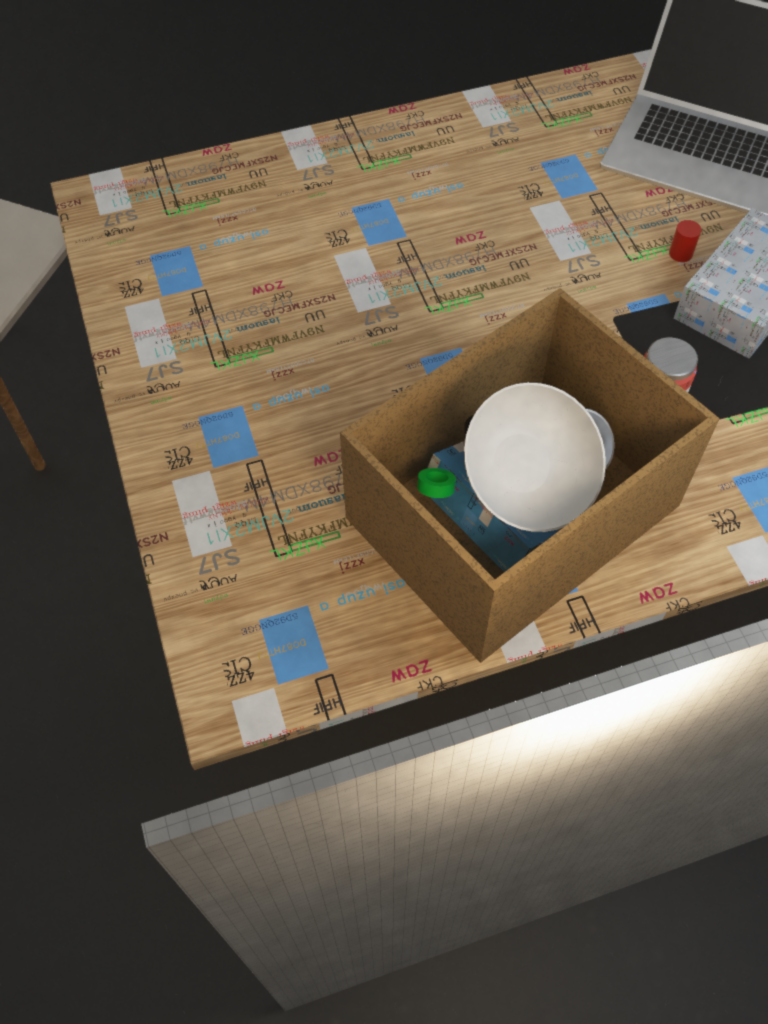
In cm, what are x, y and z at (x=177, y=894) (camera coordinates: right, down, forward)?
(-41.3, 76.5, 205.9)

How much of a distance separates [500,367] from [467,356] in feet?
0.349

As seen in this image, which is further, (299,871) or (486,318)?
(486,318)

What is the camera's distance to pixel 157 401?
5.409ft

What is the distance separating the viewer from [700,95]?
197.8cm

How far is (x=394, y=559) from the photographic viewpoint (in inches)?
57.48

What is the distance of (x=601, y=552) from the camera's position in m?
1.430

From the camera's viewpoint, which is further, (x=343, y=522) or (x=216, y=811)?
(x=343, y=522)

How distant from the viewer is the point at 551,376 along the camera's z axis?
1.606m

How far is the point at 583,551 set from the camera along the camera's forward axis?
1365 millimetres

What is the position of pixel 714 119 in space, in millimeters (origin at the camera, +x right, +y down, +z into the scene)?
(635, -754, 1978)

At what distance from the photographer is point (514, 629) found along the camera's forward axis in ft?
4.621

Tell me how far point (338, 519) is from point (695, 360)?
58.1 cm

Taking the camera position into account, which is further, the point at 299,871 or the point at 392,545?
the point at 392,545

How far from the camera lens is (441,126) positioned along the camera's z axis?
1989mm

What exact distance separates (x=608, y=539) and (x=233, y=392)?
2.119 feet

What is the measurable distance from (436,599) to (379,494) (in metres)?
0.171
